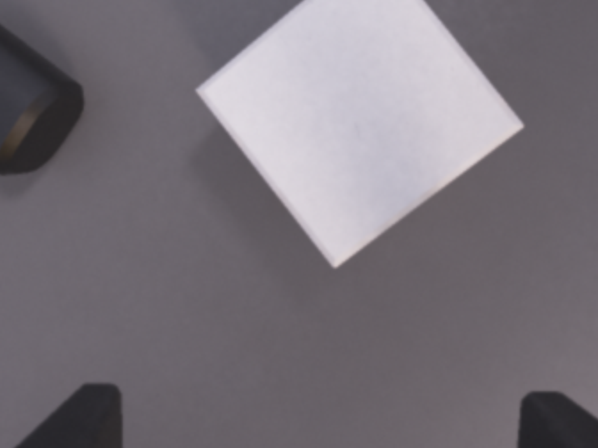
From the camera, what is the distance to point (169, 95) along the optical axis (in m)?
0.210

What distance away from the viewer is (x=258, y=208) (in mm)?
211

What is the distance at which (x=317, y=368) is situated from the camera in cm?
21.4

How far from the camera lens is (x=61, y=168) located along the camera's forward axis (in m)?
0.216

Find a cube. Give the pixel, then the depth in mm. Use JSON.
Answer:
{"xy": [358, 105], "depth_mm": 158}

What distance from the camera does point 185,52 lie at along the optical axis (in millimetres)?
209
